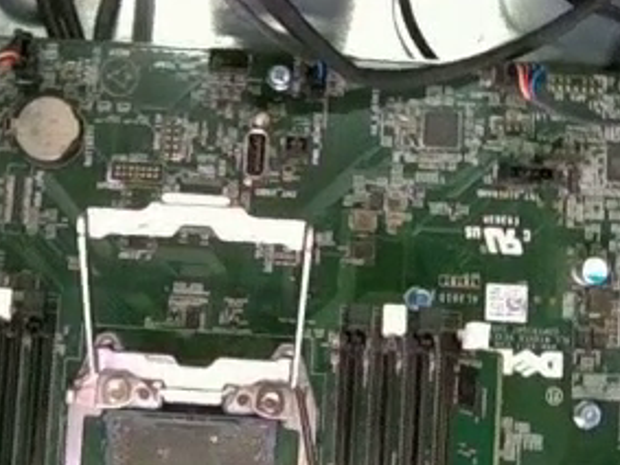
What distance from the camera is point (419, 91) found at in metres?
0.278

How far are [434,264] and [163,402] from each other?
9.3 centimetres

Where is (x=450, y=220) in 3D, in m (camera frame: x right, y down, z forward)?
(0.043, -0.004, 0.275)

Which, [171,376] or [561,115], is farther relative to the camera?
[561,115]

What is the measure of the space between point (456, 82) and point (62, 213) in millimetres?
131

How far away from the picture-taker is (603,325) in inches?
10.86

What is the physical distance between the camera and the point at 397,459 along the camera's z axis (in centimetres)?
26.5

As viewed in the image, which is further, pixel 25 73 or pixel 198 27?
pixel 198 27

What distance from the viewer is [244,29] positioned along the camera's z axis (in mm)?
288

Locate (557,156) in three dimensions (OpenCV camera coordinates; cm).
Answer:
(7.7, -2.4, 28.0)

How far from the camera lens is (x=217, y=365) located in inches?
10.14

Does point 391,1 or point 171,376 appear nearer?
point 171,376

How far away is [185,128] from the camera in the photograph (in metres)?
0.271

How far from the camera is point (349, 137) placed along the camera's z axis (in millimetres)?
275

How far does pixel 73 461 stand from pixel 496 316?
0.447 ft

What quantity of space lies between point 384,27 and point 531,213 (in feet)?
0.255

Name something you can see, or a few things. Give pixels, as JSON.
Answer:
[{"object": "thin wire lever", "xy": [84, 292]}, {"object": "cpu cover", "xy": [196, 220]}]

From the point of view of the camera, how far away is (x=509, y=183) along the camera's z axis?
27.8 cm
